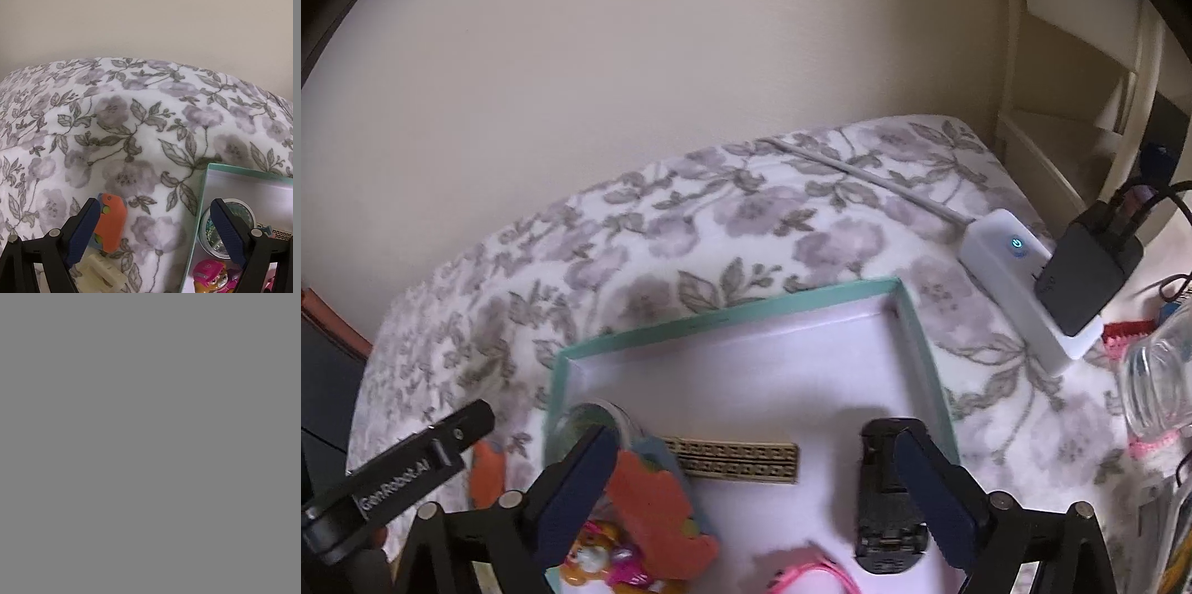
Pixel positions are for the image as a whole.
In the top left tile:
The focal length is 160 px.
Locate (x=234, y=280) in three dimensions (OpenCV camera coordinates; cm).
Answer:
(9.4, 14.3, 10.7)

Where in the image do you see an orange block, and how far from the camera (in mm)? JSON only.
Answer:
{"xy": [110, 218], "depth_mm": 167}

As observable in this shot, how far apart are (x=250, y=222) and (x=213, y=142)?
0.130 metres

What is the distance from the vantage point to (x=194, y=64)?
0.341 m

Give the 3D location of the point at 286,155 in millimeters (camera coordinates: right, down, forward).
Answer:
(251, 11, 206)

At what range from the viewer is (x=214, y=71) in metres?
0.322

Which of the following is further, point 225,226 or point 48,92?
point 48,92

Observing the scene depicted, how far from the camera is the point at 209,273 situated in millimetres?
112

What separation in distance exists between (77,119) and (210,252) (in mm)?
286

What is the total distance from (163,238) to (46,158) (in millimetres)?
226

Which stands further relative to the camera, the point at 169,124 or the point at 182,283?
the point at 169,124

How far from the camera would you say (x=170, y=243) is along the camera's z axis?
16.5 cm

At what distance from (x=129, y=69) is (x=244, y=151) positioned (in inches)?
11.60

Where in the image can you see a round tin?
(238, 213)

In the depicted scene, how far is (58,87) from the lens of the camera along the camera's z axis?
339mm

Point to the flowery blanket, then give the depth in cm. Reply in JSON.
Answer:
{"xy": [129, 124], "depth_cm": 25.6}

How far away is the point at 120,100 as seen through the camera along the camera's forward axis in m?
0.279

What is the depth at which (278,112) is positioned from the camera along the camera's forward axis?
10.06 inches

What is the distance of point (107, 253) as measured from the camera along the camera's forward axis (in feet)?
0.534

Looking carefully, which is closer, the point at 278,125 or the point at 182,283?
the point at 182,283
